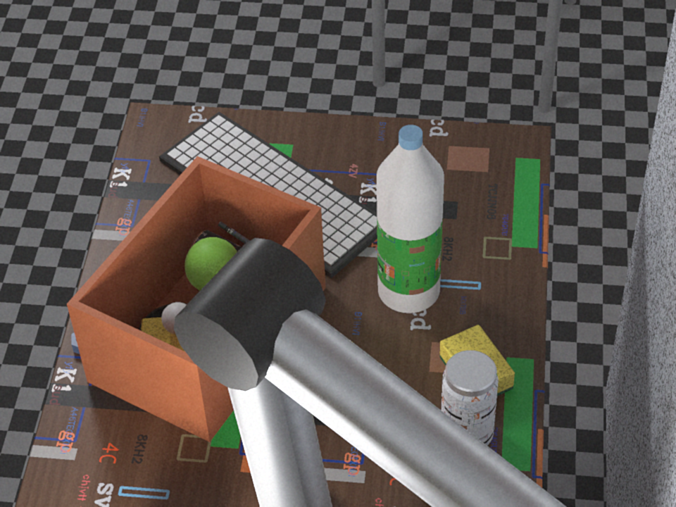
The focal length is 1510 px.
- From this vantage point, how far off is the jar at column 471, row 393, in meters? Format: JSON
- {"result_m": 1.86}
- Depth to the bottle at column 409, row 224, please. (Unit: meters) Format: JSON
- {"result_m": 1.97}
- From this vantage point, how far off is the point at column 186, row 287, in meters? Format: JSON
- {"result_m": 2.15}
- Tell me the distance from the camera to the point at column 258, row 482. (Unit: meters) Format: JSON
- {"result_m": 1.52}
